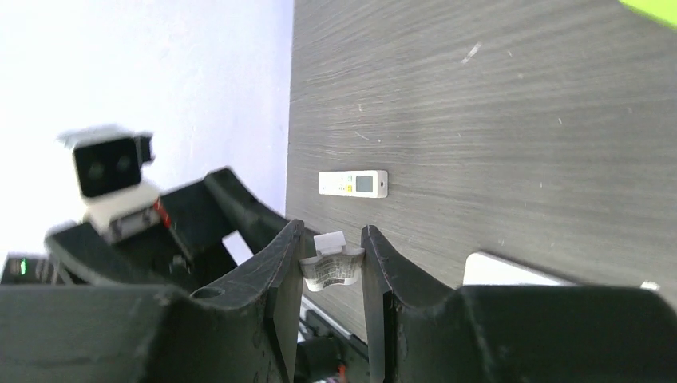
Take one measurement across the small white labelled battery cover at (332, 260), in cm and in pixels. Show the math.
Physical span: about 2.2 cm
Edges: (327, 234), (337, 284)
Span in the image = sqrt((337 - 327)^2 + (284 - 234)^2) = 51 px
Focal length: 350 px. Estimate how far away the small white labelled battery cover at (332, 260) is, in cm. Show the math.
Depth = focal length * physical span / span in the image = 350 * 2.2 / 51 = 15.1 cm
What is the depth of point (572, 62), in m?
0.264
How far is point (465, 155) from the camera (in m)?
0.347
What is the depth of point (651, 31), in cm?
22.5
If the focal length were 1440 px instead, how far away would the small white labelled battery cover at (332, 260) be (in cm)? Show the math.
Depth = focal length * physical span / span in the image = 1440 * 2.2 / 51 = 62.1 cm
